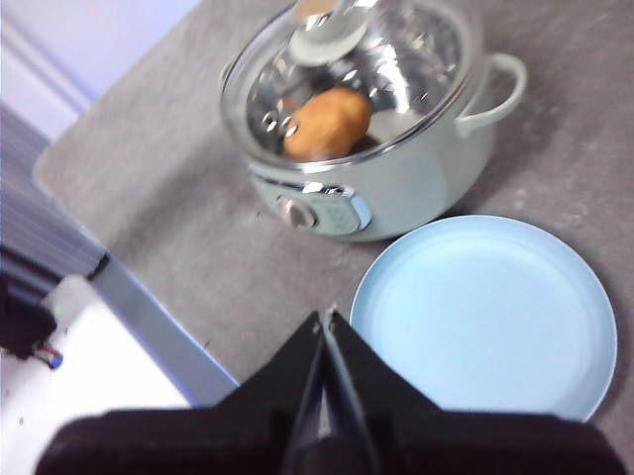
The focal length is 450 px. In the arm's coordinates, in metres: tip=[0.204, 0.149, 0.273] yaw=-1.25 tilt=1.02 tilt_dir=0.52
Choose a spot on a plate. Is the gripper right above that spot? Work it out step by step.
Plate: at (484, 317)
Spot straight below the gripper: (426, 463)
Gap right in the picture ≈ 0.064 m
Gap up in the picture ≈ 0.106 m
Picture right, in the arm's axes = (cos(yaw), sin(yaw)) = (cos(-1.25), sin(-1.25)) = (0.315, -0.949)
Picture up, in the arm's axes = (-sin(yaw), cos(yaw)) = (0.949, 0.315)
Move = gap right · picture right + gap up · picture up = 0.064 · (0.315, -0.949) + 0.106 · (0.949, 0.315) = (0.121, -0.027) m
Target = tip + move = (0.204, 0.149) + (0.121, -0.027) = (0.325, 0.122) m
Distance to move = √(0.121² + (-0.027)²) = 0.124 m
Lined up (within 0.02 m)? 0.124 ≥ 0.02, so no
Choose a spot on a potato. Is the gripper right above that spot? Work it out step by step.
Potato: at (327, 123)
Spot straight below the gripper: (426, 463)
Gap right in the picture ≈ -0.044 m
Gap up in the picture ≈ 0.271 m
Picture right, in the arm's axes = (cos(yaw), sin(yaw)) = (cos(-1.25), sin(-1.25)) = (0.315, -0.949)
Picture up, in the arm's axes = (-sin(yaw), cos(yaw)) = (0.949, 0.315)
Move = gap right · picture right + gap up · picture up = -0.044 · (0.315, -0.949) + 0.271 · (0.949, 0.315) = (0.243, 0.127) m
Target = tip + move = (0.204, 0.149) + (0.243, 0.127) = (0.447, 0.276) m
Distance to move = √(0.243² + 0.127²) = 0.274 m
Lined up (within 0.02 m)? 0.274 ≥ 0.02, so no
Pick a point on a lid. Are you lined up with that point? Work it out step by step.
Lid: at (347, 69)
Spot straight below the gripper: (426, 463)
Gap right in the picture ≈ -0.027 m
Gap up in the picture ≈ 0.367 m
Picture right, in the arm's axes = (cos(yaw), sin(yaw)) = (cos(-1.25), sin(-1.25)) = (0.315, -0.949)
Picture up, in the arm's axes = (-sin(yaw), cos(yaw)) = (0.949, 0.315)
Move = gap right · picture right + gap up · picture up = -0.027 · (0.315, -0.949) + 0.367 · (0.949, 0.315) = (0.340, 0.141) m
Target = tip + move = (0.204, 0.149) + (0.340, 0.141) = (0.544, 0.290) m
Distance to move = √(0.340² + 0.141²) = 0.368 m
Lined up (within 0.02 m)? 0.368 ≥ 0.02, so no
